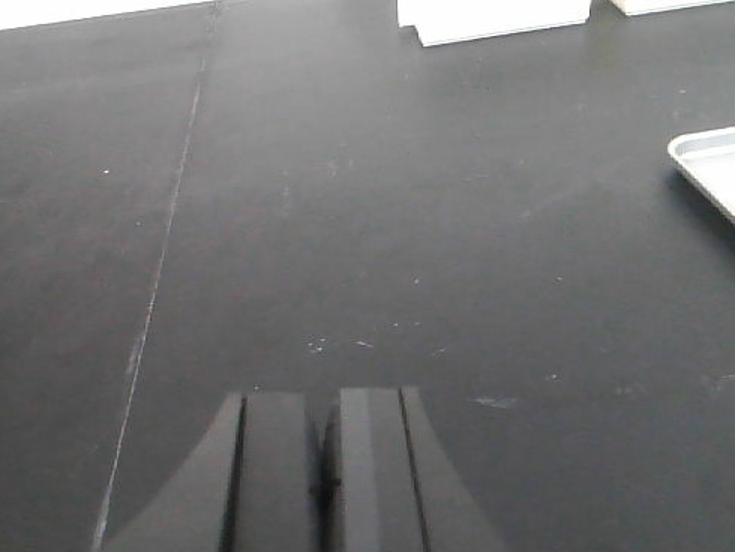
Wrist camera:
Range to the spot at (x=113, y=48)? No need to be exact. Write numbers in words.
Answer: sixty-six centimetres
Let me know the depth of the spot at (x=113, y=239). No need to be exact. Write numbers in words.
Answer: forty-one centimetres
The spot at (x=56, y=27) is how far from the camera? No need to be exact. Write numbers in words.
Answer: seventy-three centimetres
